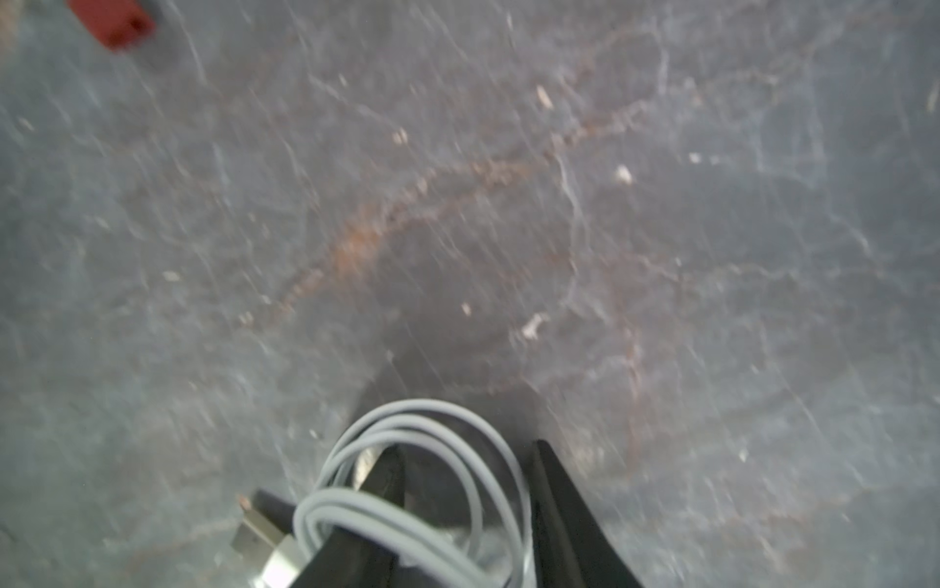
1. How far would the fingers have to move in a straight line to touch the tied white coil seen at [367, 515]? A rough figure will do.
0.03 meters away.
